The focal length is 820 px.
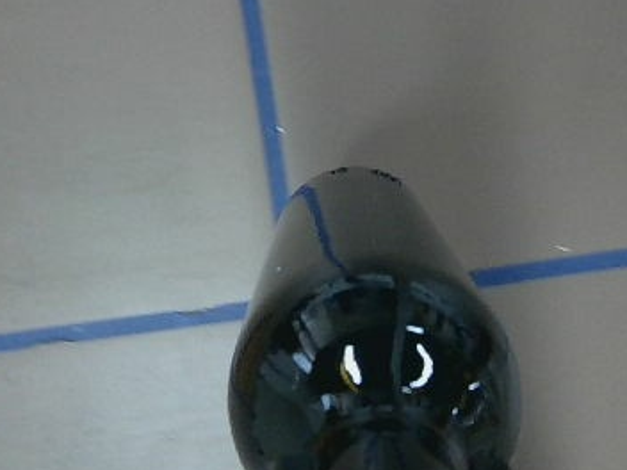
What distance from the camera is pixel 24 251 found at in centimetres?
44.5

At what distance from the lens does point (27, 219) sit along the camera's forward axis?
44.2 cm

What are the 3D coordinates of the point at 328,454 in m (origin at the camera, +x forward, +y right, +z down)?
(0.162, 0.003, 0.043)

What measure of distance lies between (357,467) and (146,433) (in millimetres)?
328

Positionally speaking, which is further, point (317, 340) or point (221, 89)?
point (221, 89)

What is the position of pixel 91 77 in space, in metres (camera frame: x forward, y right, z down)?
(0.431, -0.116, -0.083)

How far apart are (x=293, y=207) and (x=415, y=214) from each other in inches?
2.37

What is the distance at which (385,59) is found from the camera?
0.426m

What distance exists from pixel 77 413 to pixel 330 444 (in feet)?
1.060

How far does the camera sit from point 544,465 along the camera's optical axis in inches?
17.87

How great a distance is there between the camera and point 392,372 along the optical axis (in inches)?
6.87

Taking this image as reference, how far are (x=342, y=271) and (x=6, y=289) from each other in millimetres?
310

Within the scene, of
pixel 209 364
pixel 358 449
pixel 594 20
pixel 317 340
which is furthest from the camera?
pixel 209 364

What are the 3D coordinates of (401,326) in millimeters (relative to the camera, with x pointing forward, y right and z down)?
(179, 19, 20)

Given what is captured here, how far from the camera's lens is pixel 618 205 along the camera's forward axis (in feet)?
1.422

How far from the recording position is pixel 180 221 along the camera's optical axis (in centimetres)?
44.1

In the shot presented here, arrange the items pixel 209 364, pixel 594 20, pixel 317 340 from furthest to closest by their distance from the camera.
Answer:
pixel 209 364 → pixel 594 20 → pixel 317 340

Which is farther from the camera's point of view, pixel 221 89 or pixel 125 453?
pixel 125 453

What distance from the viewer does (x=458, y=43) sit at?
0.424 metres

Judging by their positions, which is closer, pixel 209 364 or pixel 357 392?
pixel 357 392

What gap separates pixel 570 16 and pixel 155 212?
240 millimetres

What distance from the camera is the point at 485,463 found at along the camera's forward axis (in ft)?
0.514

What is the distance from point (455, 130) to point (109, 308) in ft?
0.682
